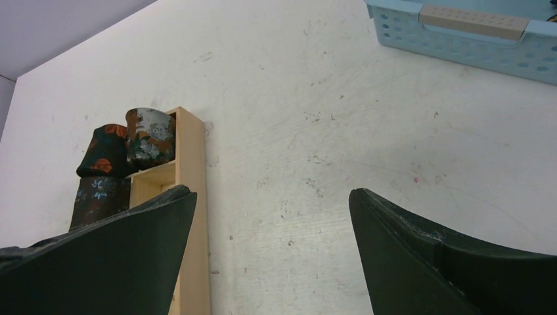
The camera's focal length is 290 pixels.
- How far in front of the end effector tip, along its axis, is the basket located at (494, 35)?
- 6 in.
- Where does the basket sit laterally compared with the fingertips?
- 7 in right.
